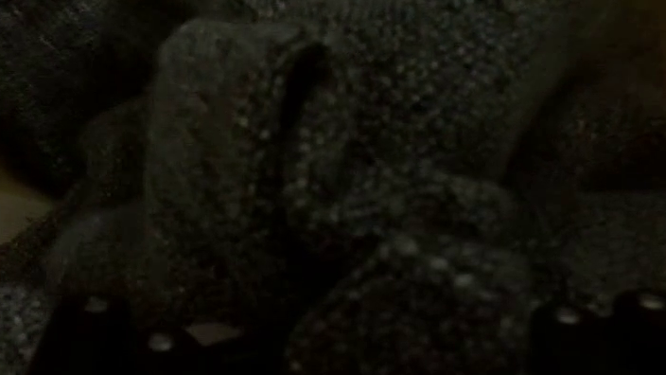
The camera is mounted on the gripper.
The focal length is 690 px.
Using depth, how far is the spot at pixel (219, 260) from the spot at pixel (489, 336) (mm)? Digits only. 48
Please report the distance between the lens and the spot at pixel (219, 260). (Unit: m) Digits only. 0.12
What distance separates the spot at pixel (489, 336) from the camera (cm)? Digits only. 10
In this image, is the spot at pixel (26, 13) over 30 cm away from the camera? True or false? true
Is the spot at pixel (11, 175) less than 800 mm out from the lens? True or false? true
